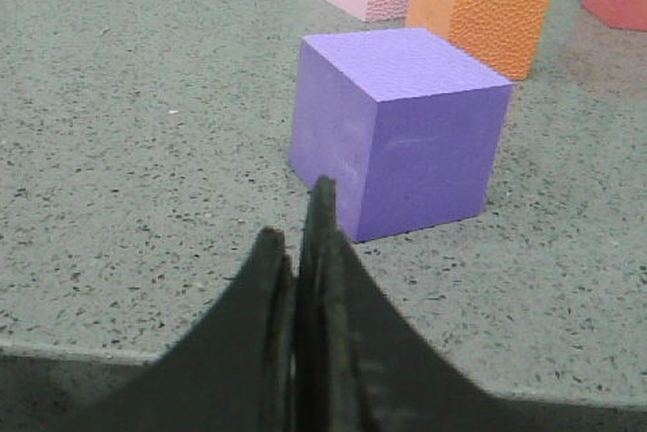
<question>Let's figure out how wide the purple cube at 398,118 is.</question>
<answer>8.1 cm</answer>
